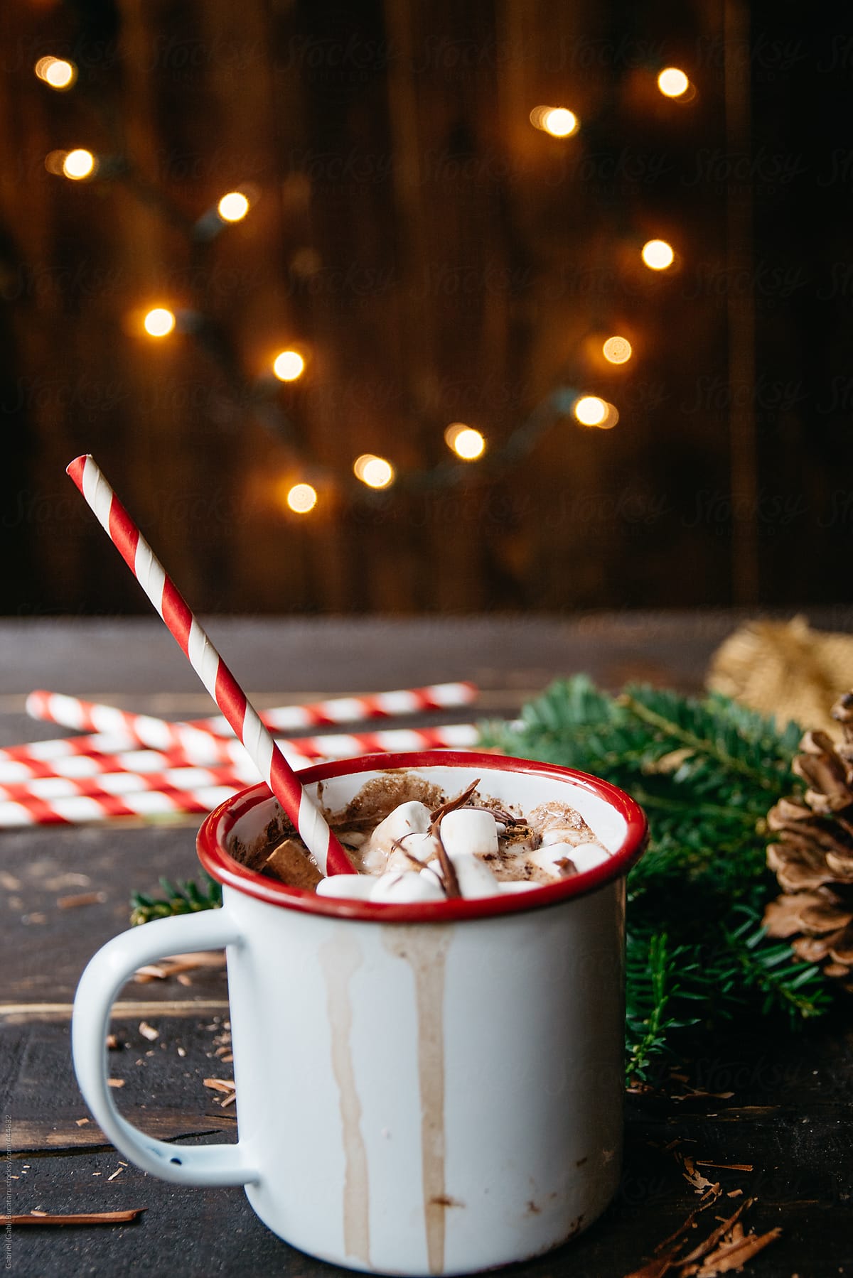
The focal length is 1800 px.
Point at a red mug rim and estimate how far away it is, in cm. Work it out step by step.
Location: (426, 908)
Edge pixels: (200, 850), (645, 835)
Apparent size = √((645 - 200)² + (850 - 835)²) = 445 px
True size ≈ 8.6 cm
Distance = focal length × true size / apparent size = 1800 × 8.6 / 445 = 34.8 cm
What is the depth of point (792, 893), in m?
0.437
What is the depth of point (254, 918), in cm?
34.1
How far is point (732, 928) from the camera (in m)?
0.453
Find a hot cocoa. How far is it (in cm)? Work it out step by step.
Location: (432, 845)
Edge pixels: (233, 850), (598, 842)
Apparent size = √((598 - 233)² + (850 - 842)²) = 365 px
True size ≈ 7.6 cm
Distance = focal length × true size / apparent size = 1800 × 7.6 / 365 = 37.5 cm
